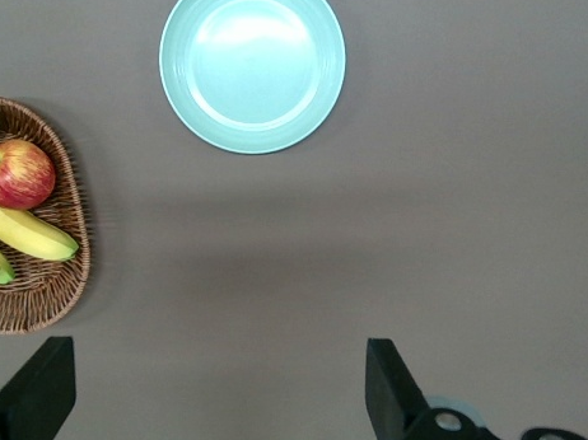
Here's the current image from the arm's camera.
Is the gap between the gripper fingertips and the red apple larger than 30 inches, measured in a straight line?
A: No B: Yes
A
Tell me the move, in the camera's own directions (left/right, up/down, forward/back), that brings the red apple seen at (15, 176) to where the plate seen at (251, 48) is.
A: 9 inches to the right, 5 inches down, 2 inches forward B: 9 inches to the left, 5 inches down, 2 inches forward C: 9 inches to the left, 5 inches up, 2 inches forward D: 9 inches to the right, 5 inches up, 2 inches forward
D
